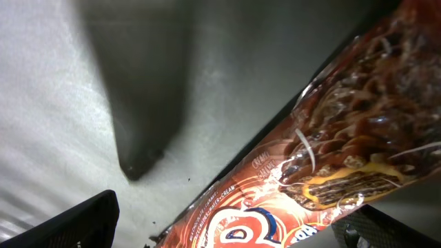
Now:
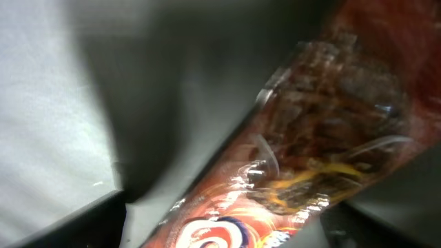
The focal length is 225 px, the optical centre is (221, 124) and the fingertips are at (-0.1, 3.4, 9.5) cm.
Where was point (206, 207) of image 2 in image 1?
[236, 197]
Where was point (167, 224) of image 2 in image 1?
[195, 210]
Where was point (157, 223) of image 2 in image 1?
[184, 208]
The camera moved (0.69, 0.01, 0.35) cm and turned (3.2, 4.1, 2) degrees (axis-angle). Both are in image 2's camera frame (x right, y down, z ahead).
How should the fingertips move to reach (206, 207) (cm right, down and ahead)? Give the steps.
Match in image 1: (236, 197)
Lens distortion: small
With the camera's turn undone = (236, 197) rotated by (-3.2, -4.1, -2) degrees = (223, 211)
Parallax in x = 223 - 206 = 17 px
Pixels from centre = 223 - 221 = 2 px
Depth = (focal length × move right - pixels from centre × move ahead) / parallax = (225 × 0.69 - 2 × 0.35) / 17 = (155.25 - 0.7) / 17 = 154.55 / 17 = 9.1 cm
Right of the camera = (x - centre x) × depth / focal length = (206 - 221) × 9.1 / 225 = -0.6 cm
Down from the camera = (y - centre y) × depth / focal length = (207 - 124) × 9.1 / 225 = 3.4 cm
Offset = (right, down, depth) - fingertips = (-0.6, 3.4, 9.1) - (-0.1, 3.4, 9.5) = (-0.5, 0.0, -0.4) cm
Would the fingertips close on that exact spot? yes
